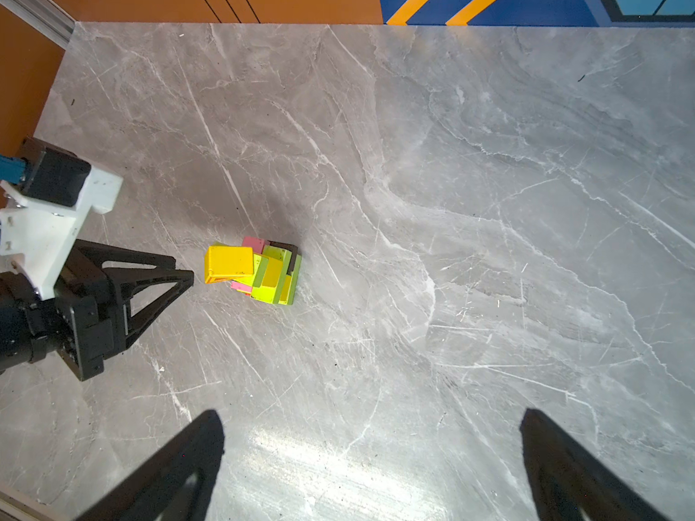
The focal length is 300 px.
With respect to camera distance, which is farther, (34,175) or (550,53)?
(550,53)

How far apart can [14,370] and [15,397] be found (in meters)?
0.037

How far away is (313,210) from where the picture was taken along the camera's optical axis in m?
0.407

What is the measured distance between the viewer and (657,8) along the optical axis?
0.307 meters

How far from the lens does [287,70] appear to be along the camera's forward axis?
0.456m

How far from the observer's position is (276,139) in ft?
1.447

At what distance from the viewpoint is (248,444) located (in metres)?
0.381

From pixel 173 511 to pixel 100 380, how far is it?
0.485 meters

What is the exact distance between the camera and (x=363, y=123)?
407mm

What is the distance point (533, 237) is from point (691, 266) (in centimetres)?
14.9

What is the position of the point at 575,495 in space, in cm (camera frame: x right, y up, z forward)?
(5.3, -5.1, 6.7)

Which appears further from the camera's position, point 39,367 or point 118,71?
point 118,71

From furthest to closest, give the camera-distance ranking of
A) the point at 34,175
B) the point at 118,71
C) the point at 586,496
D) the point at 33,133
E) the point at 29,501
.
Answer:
the point at 33,133
the point at 118,71
the point at 29,501
the point at 34,175
the point at 586,496

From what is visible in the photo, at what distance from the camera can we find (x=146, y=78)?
53.1cm

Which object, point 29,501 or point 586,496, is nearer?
point 586,496

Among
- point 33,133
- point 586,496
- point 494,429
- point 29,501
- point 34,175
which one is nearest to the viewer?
point 586,496

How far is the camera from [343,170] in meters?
0.404

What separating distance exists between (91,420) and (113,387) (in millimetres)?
50

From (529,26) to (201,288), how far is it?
0.540 meters

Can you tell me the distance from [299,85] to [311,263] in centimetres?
25.0

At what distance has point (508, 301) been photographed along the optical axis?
0.324 metres

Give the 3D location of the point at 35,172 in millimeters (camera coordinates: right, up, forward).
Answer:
(-189, 50, 200)

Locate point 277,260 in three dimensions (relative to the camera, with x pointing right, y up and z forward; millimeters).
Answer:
(-76, 1, 345)
